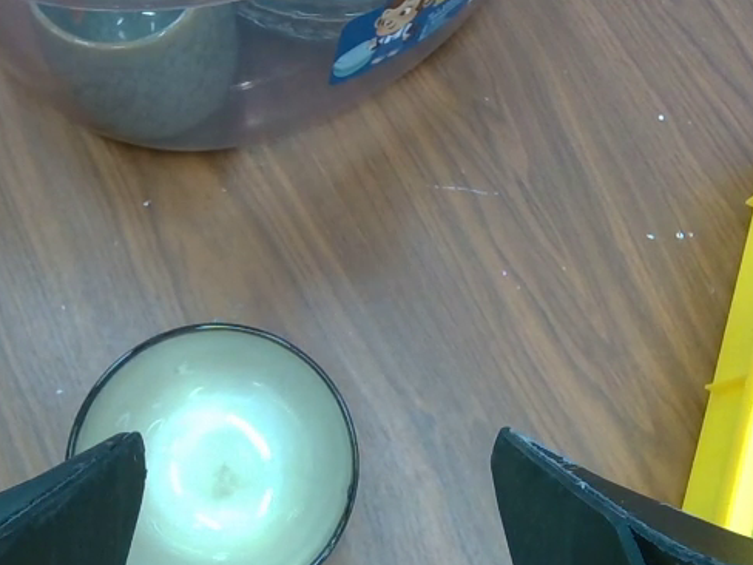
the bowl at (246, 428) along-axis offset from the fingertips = 10.4 centimetres.
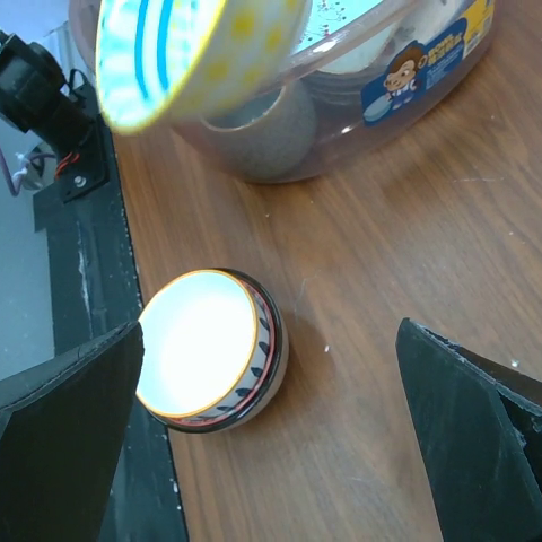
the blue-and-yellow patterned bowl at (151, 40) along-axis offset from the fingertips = 11.5 centimetres.
